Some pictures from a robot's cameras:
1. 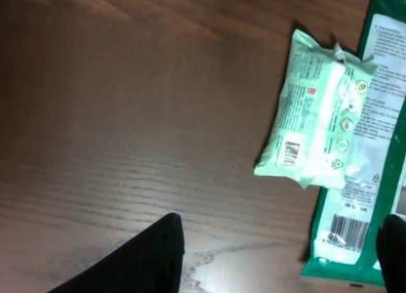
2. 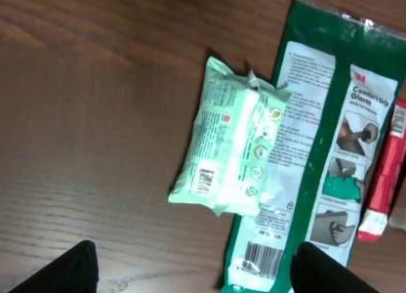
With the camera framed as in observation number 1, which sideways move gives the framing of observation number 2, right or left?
right
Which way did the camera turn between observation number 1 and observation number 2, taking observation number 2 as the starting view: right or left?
left
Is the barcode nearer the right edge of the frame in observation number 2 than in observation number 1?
no
